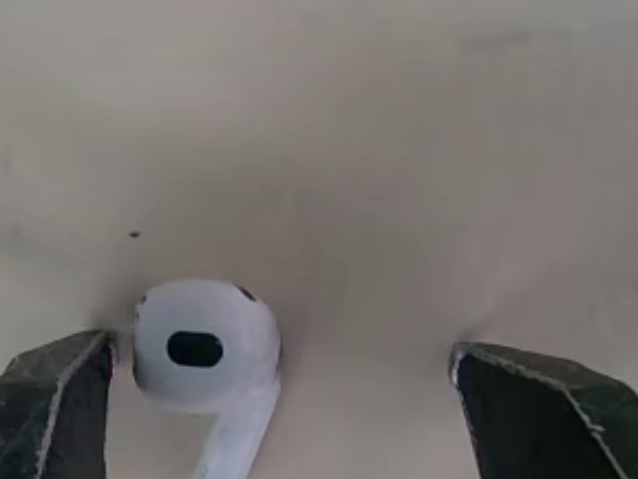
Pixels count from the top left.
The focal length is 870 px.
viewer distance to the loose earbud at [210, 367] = 0.10 metres
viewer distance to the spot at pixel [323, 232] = 0.10 metres
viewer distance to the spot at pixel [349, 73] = 0.09 metres
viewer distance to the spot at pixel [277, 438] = 0.11 metres
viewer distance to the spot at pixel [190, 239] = 0.10 metres
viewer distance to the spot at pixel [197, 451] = 0.11 metres
